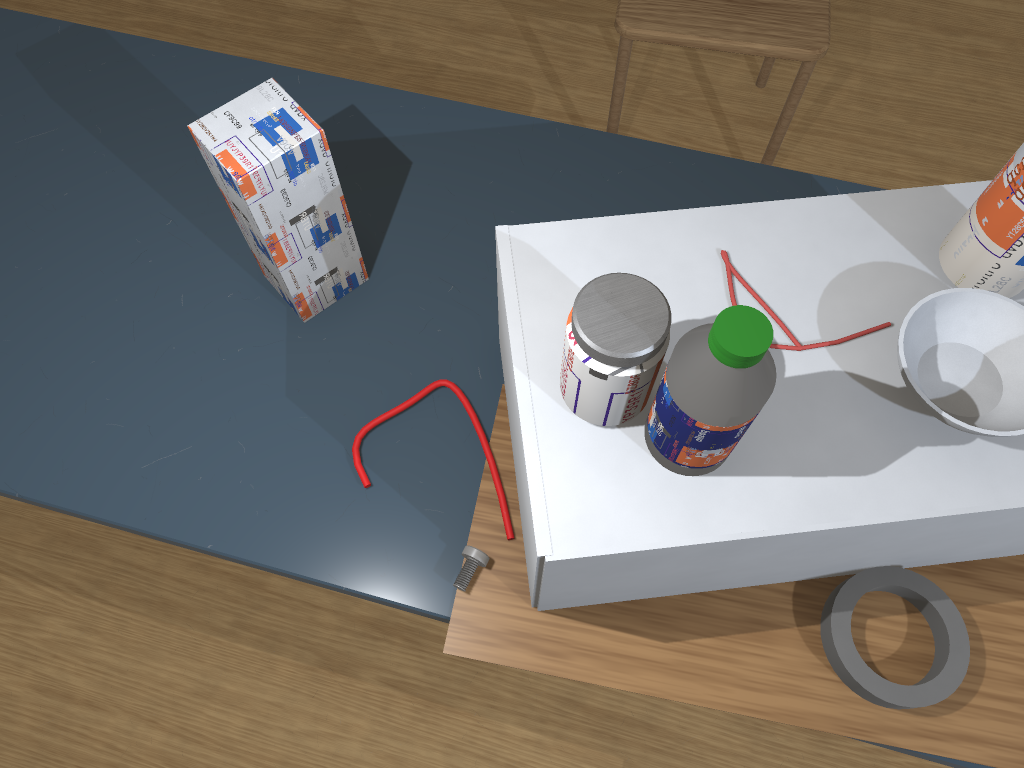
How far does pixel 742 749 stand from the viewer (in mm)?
1463

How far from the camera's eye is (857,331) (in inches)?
22.03

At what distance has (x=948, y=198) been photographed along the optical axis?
0.610 meters

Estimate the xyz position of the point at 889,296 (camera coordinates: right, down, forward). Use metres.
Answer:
(0.273, -0.063, 0.572)

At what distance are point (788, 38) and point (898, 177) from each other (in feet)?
2.070

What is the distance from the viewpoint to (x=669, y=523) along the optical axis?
50.0cm

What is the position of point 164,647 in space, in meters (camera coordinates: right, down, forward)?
(-0.678, 0.514, 1.543)

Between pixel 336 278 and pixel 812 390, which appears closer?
pixel 812 390

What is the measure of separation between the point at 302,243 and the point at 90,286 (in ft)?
0.868

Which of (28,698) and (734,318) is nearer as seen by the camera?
(734,318)

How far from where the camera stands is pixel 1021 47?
223.4 centimetres

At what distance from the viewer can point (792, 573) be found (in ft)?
2.061

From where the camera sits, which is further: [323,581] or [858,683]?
[323,581]

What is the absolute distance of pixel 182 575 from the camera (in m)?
1.603

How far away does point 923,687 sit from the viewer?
0.604 metres

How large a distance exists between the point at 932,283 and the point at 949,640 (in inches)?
11.00

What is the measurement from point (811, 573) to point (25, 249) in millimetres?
814

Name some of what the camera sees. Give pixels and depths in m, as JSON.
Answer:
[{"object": "bowl", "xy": [966, 360], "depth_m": 0.545}]
